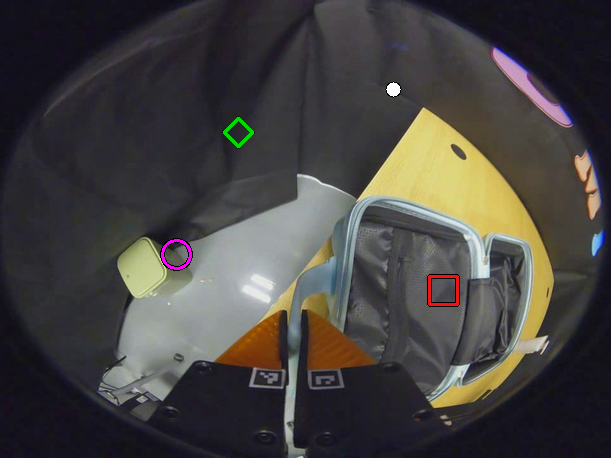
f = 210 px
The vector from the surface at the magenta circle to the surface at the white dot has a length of 106.4 centimeters.
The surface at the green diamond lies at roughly 51.6 centimeters from the camera.
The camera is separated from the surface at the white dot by 43.3 centimeters.
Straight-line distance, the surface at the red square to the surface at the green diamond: 64.0 centimeters.
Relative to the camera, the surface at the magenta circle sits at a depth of 74.2 centimeters.
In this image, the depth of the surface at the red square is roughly 20.9 centimeters.
